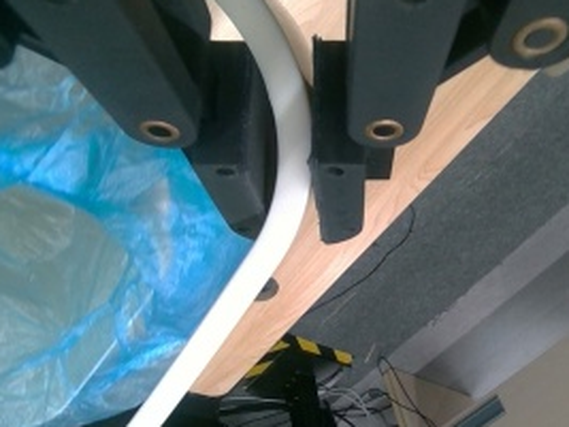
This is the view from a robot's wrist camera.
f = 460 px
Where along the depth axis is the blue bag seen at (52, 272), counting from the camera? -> ~24.6 cm
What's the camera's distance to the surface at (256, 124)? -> ~8.7 cm
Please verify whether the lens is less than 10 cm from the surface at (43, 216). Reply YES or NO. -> NO
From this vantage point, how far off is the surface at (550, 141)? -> ~124.1 cm
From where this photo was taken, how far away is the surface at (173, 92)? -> ~6.6 cm
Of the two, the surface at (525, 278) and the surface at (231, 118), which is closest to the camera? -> The surface at (231, 118)
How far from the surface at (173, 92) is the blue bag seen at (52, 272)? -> ~21.1 cm
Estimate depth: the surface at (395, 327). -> ~165.0 cm
